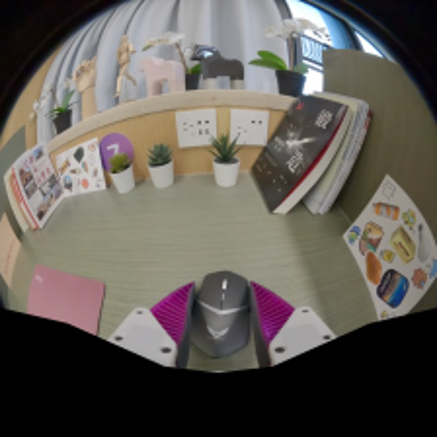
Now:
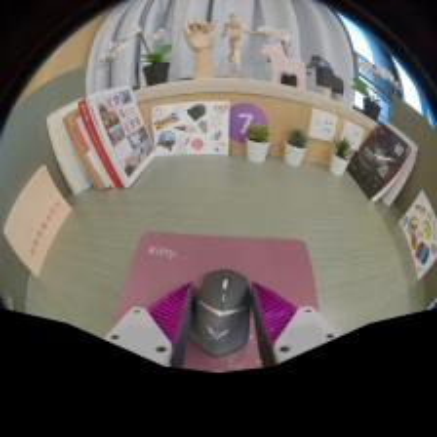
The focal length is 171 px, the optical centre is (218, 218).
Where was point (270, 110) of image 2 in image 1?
[130, 133]
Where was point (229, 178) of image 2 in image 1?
[89, 216]
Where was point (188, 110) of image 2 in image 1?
[73, 154]
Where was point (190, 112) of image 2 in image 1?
[75, 155]
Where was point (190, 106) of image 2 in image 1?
[74, 150]
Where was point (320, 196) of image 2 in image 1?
[166, 223]
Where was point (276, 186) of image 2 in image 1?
[119, 219]
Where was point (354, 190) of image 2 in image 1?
[242, 202]
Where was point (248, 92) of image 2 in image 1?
[109, 123]
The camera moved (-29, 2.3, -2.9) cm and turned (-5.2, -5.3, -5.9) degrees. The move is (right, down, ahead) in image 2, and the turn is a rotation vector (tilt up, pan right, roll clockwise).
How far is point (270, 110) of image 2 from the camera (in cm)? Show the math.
In image 1: (130, 133)
Lens distortion: too large to triangulate
Estimated depth ≈ 36.1 cm
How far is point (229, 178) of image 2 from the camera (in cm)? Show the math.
In image 1: (89, 216)
Lens distortion: too large to triangulate
Estimated depth ≈ 36.6 cm
